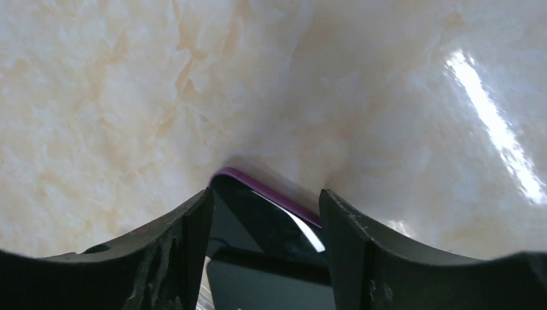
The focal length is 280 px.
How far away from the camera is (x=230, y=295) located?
0.19 m

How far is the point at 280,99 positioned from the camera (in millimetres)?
143

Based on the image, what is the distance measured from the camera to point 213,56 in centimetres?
14.9

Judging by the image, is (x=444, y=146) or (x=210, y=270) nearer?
(x=444, y=146)

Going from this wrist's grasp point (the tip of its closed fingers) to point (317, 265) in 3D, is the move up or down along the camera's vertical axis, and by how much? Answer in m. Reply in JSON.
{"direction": "down", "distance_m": 0.042}

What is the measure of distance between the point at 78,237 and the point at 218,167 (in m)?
0.19

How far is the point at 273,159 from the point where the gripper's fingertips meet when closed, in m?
0.02

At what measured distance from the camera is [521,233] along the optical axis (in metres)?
0.12

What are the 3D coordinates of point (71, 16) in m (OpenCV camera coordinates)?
(-0.128, -0.089, 0.175)

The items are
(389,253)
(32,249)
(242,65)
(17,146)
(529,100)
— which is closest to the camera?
(389,253)

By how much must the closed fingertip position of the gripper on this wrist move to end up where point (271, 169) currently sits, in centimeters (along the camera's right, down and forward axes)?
(0.3, -1.3, 1.0)

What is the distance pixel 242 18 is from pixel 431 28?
85 mm

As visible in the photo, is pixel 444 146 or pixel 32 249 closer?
pixel 444 146

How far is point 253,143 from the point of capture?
15.8cm

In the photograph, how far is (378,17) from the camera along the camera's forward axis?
116 mm

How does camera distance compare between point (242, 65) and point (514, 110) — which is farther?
point (242, 65)

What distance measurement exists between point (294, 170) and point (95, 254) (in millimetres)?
104

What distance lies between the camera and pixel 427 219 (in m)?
0.14

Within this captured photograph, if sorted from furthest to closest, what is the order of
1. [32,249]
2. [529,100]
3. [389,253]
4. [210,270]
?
[32,249], [210,270], [529,100], [389,253]

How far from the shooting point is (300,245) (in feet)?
0.53

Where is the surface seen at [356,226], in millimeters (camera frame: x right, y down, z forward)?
(28, 23, 93)

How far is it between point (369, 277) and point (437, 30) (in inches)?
3.89

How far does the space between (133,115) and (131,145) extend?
2.3 cm

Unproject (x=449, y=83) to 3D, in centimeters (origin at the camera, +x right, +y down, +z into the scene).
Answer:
(7.3, -3.0, 11.4)

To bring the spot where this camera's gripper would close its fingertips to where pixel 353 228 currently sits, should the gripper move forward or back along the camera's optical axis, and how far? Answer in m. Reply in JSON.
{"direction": "back", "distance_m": 0.058}

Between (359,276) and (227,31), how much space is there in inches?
4.95

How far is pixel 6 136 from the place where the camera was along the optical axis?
0.25 metres
